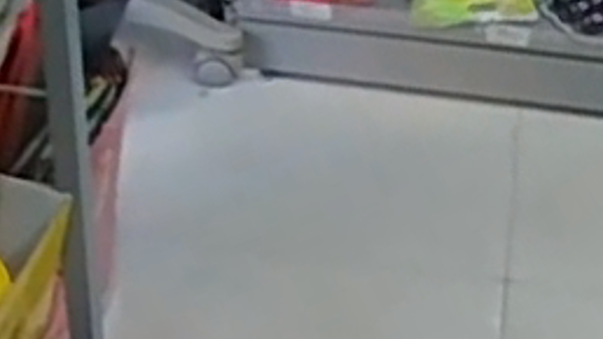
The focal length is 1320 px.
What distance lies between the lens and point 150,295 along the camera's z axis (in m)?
1.449

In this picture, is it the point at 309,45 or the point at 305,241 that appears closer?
the point at 305,241

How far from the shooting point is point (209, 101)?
5.684 feet

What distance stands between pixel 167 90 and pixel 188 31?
0.126m

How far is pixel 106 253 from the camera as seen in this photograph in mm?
1439

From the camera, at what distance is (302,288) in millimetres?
1521

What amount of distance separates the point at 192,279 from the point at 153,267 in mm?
46

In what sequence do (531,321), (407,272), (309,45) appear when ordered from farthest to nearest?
(309,45) > (407,272) > (531,321)

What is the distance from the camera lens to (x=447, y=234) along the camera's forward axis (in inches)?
63.02

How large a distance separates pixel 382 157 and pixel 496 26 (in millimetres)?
236

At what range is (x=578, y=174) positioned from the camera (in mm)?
1612

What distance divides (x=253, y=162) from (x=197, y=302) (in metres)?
0.235

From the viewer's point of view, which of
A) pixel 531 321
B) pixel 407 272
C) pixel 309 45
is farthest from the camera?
pixel 309 45

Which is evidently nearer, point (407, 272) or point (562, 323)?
point (562, 323)

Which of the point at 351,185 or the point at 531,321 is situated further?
the point at 351,185

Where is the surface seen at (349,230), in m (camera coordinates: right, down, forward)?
(0.057, 0.073, 1.586)

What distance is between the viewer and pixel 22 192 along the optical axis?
0.623 metres

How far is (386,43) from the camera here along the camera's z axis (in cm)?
173.0

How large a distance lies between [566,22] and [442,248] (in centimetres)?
36.5

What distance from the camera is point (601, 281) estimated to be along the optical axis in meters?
1.476

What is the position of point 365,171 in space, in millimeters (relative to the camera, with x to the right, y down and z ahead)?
(80, 3, 1648)

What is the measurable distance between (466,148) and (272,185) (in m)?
0.255

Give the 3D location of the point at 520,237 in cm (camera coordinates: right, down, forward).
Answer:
(25.2, 7.9, 151.2)
